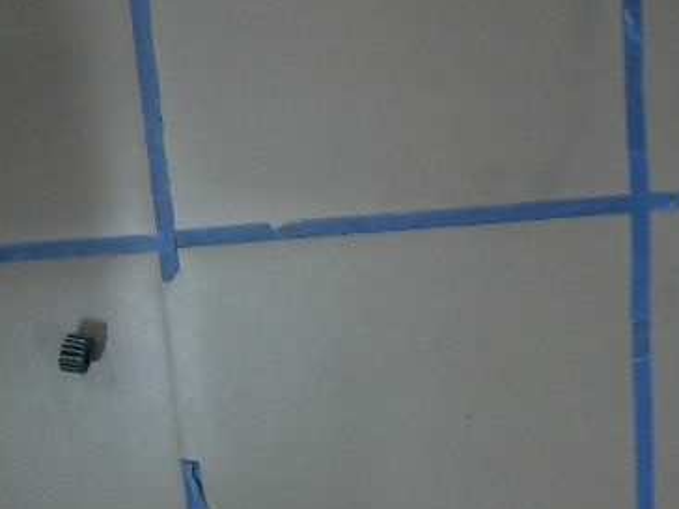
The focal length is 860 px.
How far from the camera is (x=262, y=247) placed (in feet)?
1.50

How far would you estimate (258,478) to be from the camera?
48.3 centimetres

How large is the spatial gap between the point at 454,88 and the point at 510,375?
0.511 feet

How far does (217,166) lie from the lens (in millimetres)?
449

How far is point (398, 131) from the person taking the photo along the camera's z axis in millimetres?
438

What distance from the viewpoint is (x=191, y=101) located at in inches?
17.45

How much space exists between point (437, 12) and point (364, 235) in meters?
0.12

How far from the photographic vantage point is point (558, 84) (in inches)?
16.79

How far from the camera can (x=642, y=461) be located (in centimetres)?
46.4

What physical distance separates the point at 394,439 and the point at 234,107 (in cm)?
19.7

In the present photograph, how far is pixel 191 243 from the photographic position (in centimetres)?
45.9

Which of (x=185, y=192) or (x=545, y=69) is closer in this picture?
(x=545, y=69)

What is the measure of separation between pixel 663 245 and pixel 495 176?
0.314 ft

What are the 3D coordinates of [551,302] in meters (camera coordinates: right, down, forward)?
(0.112, 0.026, 0.450)

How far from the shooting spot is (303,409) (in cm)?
47.3

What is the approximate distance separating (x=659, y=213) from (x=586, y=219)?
38 mm

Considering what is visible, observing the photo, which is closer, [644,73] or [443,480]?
[644,73]

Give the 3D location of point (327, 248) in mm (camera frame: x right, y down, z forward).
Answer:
(-6, -3, 454)

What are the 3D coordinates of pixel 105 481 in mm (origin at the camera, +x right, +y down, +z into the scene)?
(-128, 125, 491)

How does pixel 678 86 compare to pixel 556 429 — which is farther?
pixel 556 429
